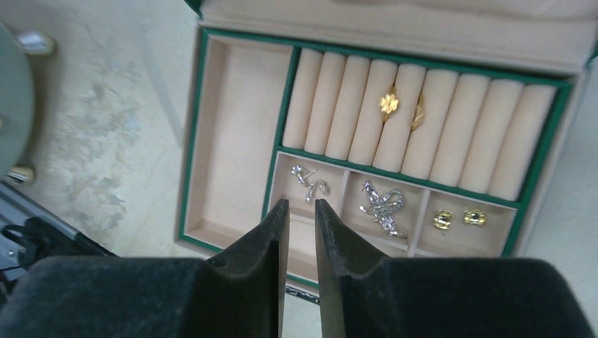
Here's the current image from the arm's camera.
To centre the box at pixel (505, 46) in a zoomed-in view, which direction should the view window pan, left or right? Right.
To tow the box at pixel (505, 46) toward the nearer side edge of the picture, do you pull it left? No.
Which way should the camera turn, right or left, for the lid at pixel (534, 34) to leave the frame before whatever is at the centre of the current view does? Left.
